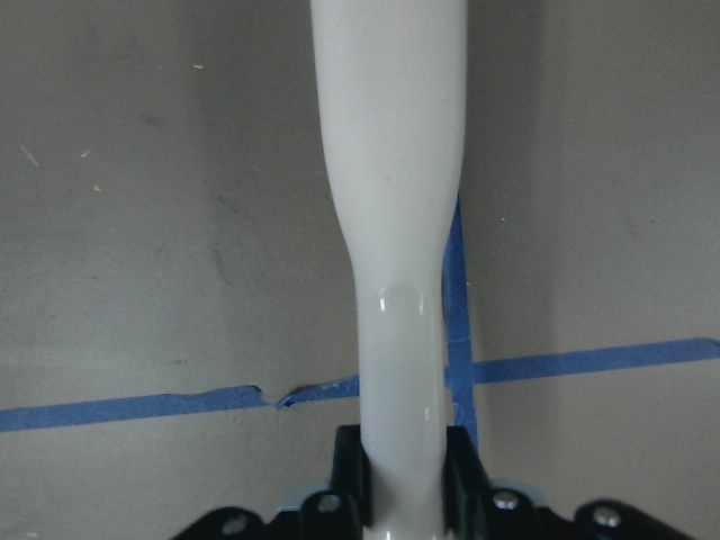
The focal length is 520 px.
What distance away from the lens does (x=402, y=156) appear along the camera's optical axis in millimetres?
130

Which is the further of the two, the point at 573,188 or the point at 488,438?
the point at 488,438

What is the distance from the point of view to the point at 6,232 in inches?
7.99

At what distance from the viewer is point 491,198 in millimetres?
201

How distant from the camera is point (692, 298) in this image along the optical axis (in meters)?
0.211

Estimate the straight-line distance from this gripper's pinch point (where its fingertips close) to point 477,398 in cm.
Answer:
6.9

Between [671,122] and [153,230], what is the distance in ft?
0.662

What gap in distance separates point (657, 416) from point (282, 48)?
0.213m

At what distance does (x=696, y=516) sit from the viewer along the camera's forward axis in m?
0.233

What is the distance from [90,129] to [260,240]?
0.245ft

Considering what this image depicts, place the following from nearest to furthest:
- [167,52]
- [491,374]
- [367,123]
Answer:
[367,123] < [167,52] < [491,374]

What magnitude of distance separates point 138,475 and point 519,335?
173mm

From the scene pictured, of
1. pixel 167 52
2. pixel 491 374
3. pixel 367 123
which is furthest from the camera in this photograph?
pixel 491 374

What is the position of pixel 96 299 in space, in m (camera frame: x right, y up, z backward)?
(-0.106, -0.011, -0.209)

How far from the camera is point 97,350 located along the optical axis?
0.214 m

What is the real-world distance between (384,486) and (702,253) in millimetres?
161

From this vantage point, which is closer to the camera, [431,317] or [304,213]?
[431,317]

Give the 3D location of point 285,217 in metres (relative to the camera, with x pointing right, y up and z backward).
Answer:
(-0.030, 0.021, -0.203)

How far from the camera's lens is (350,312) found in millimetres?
211

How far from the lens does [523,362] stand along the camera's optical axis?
216mm

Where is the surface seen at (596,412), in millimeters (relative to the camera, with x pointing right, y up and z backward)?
(100, -60, -221)

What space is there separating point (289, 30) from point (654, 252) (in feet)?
0.537

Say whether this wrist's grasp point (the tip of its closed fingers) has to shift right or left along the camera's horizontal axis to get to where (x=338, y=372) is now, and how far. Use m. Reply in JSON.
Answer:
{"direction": "left", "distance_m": 0.022}

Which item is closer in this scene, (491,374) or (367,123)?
(367,123)

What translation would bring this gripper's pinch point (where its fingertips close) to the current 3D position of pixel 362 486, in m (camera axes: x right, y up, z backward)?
(-0.012, 0.005, 0.033)

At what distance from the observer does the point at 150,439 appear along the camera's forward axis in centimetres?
22.2

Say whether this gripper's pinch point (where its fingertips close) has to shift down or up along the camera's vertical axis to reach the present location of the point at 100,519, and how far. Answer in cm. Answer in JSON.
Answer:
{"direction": "down", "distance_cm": 5.2}
